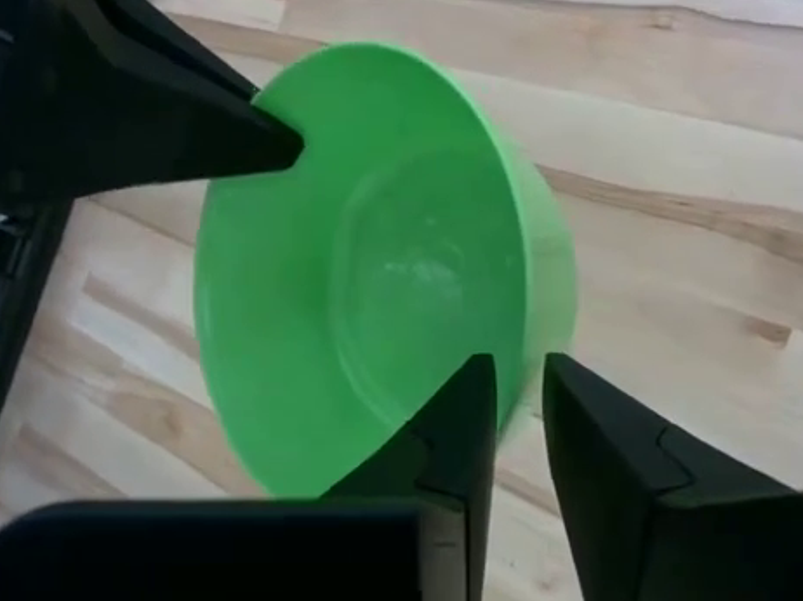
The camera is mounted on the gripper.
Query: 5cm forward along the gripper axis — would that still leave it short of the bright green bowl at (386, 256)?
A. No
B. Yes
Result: B. Yes
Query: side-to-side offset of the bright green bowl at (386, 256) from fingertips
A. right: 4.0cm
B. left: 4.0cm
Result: B. left: 4.0cm
